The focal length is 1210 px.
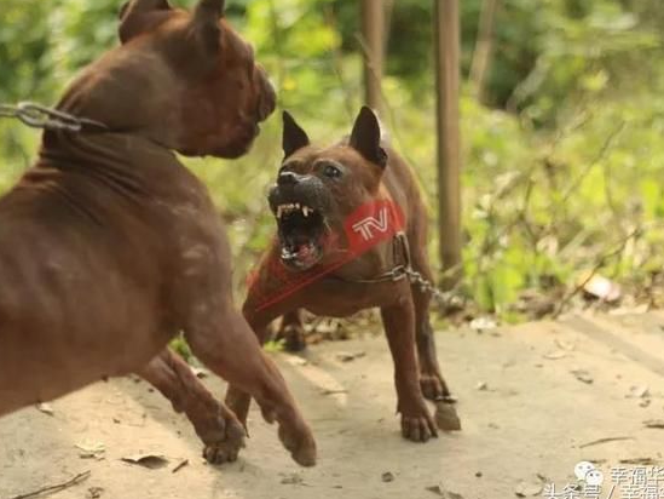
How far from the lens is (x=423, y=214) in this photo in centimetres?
470

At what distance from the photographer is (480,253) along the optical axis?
6248mm

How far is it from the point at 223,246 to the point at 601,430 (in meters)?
1.91

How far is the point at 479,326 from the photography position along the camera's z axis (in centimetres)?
575

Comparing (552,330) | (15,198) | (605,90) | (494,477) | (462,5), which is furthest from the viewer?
(462,5)

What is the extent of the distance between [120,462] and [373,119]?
4.65ft

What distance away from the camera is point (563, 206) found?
679 centimetres

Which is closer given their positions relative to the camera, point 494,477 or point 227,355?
point 227,355

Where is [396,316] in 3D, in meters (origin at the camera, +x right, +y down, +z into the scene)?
(0.22, 0.24, 4.24)

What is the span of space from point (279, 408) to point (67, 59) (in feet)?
21.1

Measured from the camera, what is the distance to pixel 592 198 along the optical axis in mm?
7931

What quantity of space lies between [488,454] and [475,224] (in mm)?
2753

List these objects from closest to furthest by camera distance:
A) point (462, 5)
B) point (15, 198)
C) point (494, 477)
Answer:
point (15, 198)
point (494, 477)
point (462, 5)

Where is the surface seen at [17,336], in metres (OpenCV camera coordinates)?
(-0.73, 0.20, 2.81)

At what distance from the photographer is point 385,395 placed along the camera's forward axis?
4825 mm

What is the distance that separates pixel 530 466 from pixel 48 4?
22.9 ft

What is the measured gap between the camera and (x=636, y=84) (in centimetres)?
1033

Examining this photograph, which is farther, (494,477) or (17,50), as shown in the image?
(17,50)

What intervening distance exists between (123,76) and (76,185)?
0.30m

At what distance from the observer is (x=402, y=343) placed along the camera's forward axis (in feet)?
13.9

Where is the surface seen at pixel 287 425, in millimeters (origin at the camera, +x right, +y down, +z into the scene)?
(-120, 472, 3245)

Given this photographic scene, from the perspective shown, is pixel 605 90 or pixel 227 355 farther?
pixel 605 90

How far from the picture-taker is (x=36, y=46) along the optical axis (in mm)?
10258
